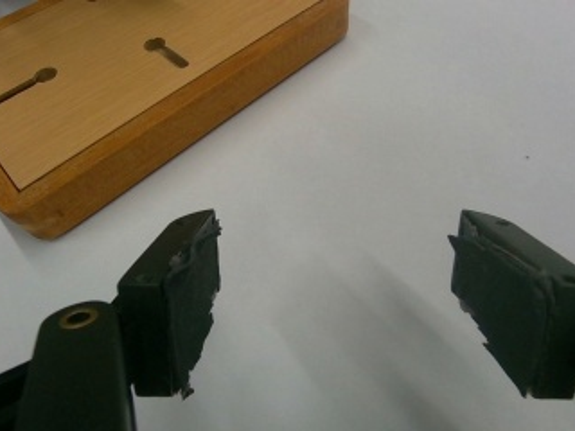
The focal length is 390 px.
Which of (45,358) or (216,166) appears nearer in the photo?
(45,358)

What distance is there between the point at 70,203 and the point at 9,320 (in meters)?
0.044

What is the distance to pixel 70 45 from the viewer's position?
180 millimetres

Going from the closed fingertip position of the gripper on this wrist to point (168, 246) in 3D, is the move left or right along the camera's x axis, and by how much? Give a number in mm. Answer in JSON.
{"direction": "left", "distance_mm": 37}

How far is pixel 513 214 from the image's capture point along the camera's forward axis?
0.456 ft

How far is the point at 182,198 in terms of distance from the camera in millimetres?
157

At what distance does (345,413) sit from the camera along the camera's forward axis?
111mm

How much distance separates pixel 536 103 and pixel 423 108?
0.162 feet

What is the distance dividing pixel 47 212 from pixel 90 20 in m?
0.105

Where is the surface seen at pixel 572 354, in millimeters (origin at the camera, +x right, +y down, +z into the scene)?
(48, 24, 64)

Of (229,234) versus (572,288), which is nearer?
(572,288)

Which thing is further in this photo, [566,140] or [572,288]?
[566,140]

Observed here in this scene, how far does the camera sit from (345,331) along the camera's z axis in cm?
12.3

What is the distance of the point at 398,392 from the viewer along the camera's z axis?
11.3cm

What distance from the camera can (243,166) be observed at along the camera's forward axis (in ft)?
0.532

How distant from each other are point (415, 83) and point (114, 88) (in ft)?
0.432

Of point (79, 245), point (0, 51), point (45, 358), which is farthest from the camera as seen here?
point (0, 51)

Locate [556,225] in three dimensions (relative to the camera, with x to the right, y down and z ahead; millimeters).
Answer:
(96, 4, 135)

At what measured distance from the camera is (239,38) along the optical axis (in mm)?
171

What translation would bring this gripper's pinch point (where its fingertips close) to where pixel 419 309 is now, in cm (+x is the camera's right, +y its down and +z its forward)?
(2.9, 2.4, 1.3)

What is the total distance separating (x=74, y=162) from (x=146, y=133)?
0.027m

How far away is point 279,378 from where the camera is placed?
11.8 centimetres

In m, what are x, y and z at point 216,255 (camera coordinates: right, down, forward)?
(-0.017, 0.010, 0.093)

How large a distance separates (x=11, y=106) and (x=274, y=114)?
0.349ft

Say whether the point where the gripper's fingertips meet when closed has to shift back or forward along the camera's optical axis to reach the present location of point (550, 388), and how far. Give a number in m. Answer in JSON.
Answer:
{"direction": "back", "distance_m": 0.046}

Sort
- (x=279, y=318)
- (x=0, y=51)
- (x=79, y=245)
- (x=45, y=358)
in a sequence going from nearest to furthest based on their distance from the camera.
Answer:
(x=45, y=358) → (x=279, y=318) → (x=79, y=245) → (x=0, y=51)

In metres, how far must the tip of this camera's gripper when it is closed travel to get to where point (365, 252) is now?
0.029
